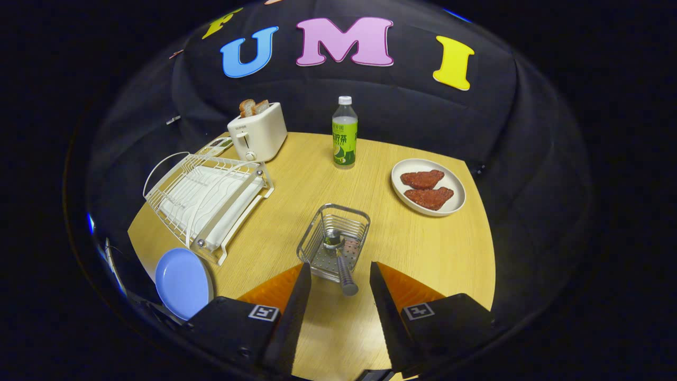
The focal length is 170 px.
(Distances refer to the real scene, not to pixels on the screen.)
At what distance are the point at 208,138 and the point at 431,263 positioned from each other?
4.104 feet

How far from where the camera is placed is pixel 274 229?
321mm

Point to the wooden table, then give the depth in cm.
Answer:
(423,248), 29.5 cm

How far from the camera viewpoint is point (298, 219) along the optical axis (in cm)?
34.3

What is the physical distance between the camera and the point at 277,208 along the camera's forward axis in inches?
14.29

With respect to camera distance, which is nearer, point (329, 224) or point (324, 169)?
point (329, 224)

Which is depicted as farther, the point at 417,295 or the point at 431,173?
the point at 431,173

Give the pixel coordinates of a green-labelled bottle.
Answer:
(345,135)

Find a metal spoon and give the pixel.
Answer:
(342, 264)

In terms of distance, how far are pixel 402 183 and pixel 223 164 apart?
1.836ft

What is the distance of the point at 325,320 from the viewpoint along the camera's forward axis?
0.203m

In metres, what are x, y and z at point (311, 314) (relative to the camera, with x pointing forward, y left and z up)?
(0.210, 0.050, -0.212)

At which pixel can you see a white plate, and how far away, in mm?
(454, 199), 368 mm

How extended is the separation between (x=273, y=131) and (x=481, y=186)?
925 millimetres

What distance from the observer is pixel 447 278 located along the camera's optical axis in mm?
247

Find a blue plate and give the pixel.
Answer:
(182, 283)

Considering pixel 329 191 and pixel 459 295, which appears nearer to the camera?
pixel 459 295

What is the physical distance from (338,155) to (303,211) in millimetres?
189

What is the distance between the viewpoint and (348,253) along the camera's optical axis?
272 mm

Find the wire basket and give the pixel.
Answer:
(355, 216)

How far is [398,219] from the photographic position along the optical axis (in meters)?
0.345

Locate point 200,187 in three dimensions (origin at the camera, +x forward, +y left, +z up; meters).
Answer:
(0.391, 0.435, 0.035)

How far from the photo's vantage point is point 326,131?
673 millimetres
